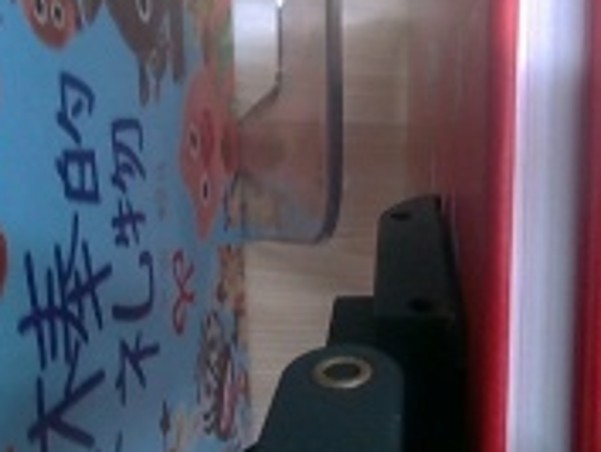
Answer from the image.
From the viewpoint of this photo, the spot at pixel (286, 412) is 0.069 m away.
The picture puts the spot at pixel (225, 137) at a depth of 0.268 m.
Between the spot at pixel (28, 232) and the spot at pixel (134, 436), the one that comes first in depth is the spot at pixel (28, 232).
Between the spot at pixel (96, 59) and the spot at pixel (185, 229), the lens is nearest to the spot at pixel (96, 59).
A string stretched from the spot at pixel (100, 276) to the spot at pixel (96, 59) would measure 0.044 m.
The range from the camera to the spot at pixel (100, 276) is 0.155 m.
